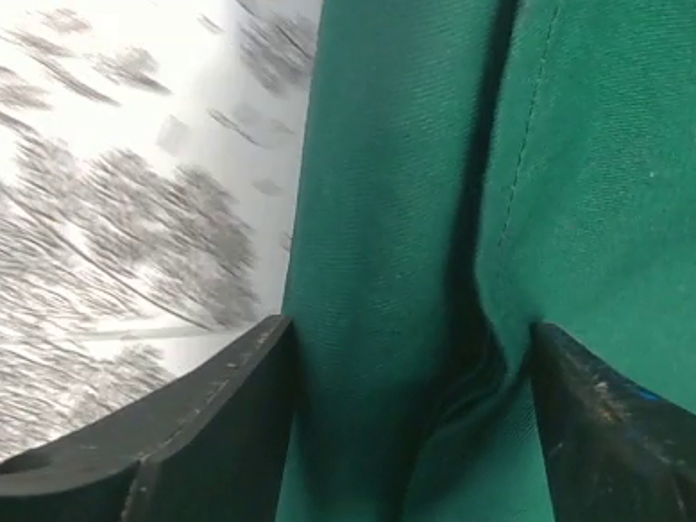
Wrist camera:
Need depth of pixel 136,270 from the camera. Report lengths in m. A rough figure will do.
0.18 meters from the camera.
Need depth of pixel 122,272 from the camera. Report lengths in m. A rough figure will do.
0.17 meters from the camera.
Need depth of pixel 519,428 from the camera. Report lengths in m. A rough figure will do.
0.15 meters from the camera.
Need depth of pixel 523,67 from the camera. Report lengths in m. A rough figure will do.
0.12 meters from the camera.
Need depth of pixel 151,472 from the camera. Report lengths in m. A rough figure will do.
0.07 meters from the camera.
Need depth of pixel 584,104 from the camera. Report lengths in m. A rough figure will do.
0.14 meters from the camera.
